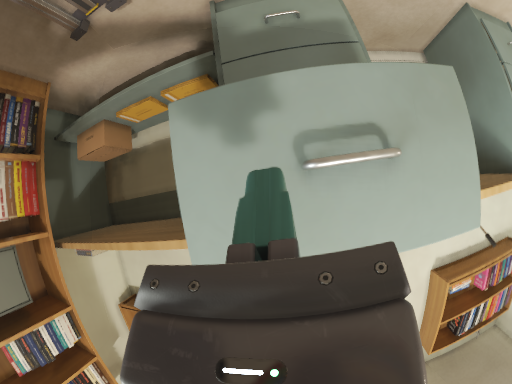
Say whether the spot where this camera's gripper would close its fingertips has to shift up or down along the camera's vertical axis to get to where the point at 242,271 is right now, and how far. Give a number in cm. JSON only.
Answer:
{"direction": "down", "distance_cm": 2.6}

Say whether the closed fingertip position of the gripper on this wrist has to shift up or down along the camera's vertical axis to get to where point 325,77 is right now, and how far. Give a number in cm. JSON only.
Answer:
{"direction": "up", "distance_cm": 13.2}

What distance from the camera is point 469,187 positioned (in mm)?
179

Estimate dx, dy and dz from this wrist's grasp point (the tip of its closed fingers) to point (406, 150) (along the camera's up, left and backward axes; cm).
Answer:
(4.8, -16.4, -6.6)

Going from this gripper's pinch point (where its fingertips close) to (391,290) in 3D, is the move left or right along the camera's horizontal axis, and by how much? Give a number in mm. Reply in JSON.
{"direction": "right", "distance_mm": 30}

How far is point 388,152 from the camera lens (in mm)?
172

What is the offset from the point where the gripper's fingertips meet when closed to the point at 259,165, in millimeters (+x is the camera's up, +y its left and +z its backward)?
(29, 5, -100)

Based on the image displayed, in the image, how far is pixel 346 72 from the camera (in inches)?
8.07

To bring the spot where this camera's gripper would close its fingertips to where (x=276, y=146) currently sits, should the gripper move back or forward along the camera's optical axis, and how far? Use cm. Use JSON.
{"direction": "forward", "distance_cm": 9.5}

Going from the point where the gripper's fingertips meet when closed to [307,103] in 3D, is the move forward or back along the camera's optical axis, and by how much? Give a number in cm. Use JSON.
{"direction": "forward", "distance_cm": 8.6}

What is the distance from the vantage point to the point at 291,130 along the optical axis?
0.729 feet

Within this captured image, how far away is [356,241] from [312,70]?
0.666 ft

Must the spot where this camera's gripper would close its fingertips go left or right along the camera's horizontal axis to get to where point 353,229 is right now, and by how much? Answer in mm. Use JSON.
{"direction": "right", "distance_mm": 99}

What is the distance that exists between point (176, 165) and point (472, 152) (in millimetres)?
400

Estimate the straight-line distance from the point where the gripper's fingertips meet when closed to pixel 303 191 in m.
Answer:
0.102

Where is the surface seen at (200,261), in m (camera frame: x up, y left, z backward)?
(-0.088, 0.071, -0.253)

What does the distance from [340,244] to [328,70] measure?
201mm

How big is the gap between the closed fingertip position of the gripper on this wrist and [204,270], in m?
0.073

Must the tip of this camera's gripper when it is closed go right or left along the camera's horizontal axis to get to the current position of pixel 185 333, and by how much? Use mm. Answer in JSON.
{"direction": "left", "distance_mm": 30}

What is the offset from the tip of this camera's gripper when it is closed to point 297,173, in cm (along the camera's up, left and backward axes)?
(2.0, -3.6, -9.3)
